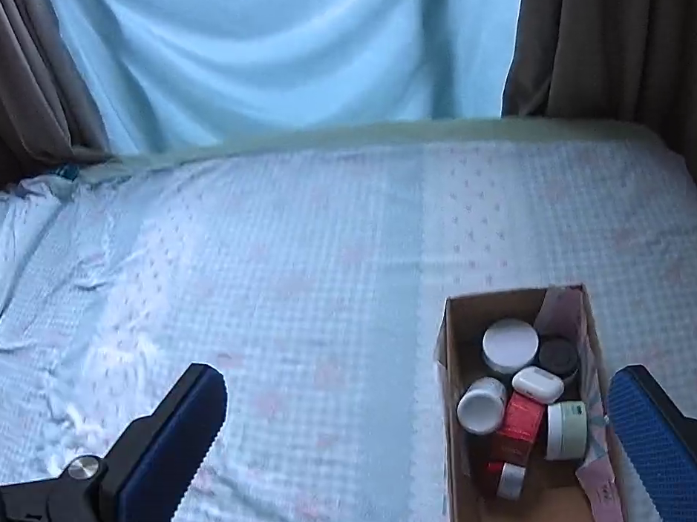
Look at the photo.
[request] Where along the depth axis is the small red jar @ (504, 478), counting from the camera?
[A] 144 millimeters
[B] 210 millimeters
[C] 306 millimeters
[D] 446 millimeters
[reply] D
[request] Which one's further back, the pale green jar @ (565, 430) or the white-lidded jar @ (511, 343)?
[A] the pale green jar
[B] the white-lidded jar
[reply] B
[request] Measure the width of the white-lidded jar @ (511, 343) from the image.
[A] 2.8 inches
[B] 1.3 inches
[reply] A
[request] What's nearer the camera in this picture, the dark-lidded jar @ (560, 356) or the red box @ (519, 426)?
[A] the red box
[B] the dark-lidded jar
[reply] A
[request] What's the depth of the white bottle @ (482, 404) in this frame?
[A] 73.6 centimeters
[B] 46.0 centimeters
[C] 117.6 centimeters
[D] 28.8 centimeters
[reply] B
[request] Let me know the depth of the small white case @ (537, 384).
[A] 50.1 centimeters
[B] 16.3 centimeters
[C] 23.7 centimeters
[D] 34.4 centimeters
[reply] A
